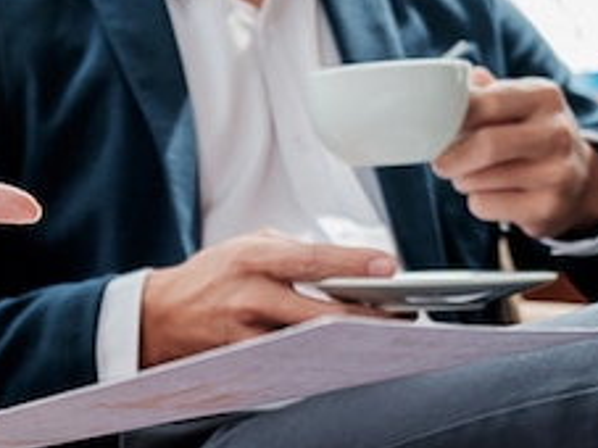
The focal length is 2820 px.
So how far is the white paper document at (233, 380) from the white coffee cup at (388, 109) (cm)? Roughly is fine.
I'd say 40cm.
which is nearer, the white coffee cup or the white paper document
Closer: the white paper document
